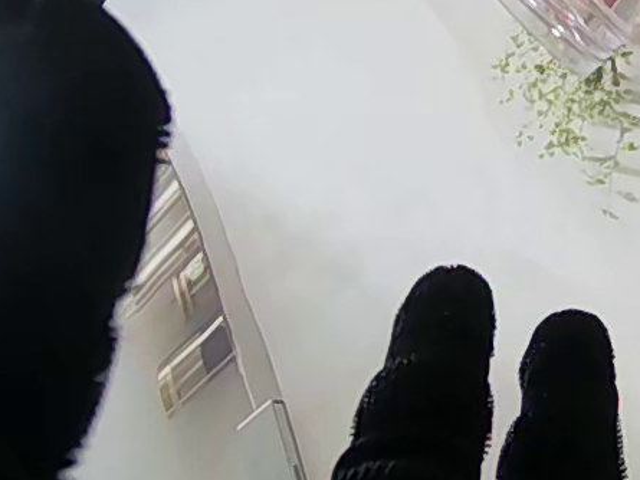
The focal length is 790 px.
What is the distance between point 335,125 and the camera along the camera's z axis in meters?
0.893

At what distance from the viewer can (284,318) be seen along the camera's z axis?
0.876 metres

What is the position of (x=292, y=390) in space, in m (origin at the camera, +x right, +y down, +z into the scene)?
(-0.022, 0.151, 0.839)

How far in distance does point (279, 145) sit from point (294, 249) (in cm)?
13.7

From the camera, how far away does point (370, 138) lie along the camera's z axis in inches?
33.43

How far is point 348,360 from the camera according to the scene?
79.2 centimetres

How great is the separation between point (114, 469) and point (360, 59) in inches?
21.99

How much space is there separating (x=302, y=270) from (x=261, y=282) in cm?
6.5

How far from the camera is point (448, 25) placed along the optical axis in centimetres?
80.2

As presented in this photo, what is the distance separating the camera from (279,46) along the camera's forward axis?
1003 mm

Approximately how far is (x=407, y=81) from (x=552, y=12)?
671mm

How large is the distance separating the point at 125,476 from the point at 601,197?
2.157ft

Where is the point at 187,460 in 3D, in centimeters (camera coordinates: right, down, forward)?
(-13.4, 23.7, 92.8)

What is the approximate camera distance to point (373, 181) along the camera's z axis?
32.69 inches

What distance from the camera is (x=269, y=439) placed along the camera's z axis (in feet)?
2.766

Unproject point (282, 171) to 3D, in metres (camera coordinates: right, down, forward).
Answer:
(-0.038, -0.080, 0.939)

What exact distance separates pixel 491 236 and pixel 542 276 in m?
0.071

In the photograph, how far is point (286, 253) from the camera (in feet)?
2.953
